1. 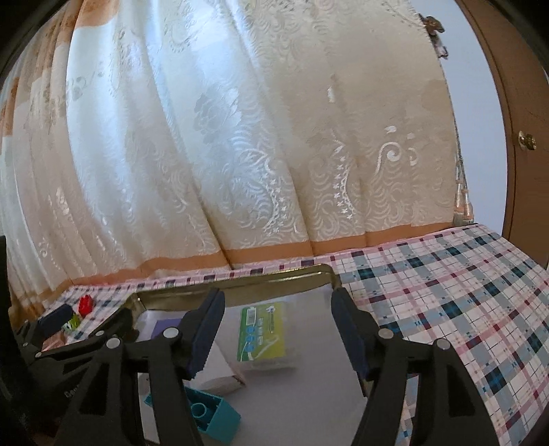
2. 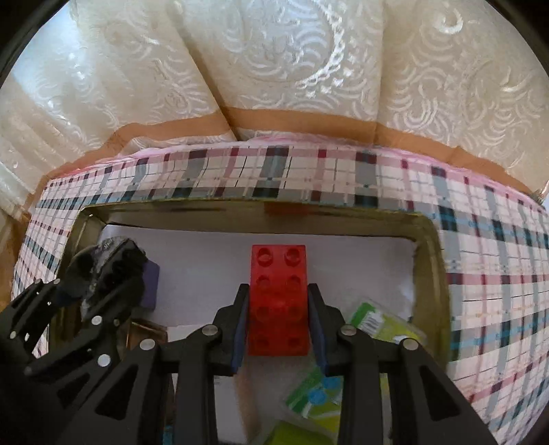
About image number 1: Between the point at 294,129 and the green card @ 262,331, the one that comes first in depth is the green card @ 262,331.
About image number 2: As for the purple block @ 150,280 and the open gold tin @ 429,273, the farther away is the purple block.
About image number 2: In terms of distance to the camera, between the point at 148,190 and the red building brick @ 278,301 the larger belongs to the point at 148,190.
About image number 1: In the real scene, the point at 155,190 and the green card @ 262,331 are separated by 11 in, point to point.
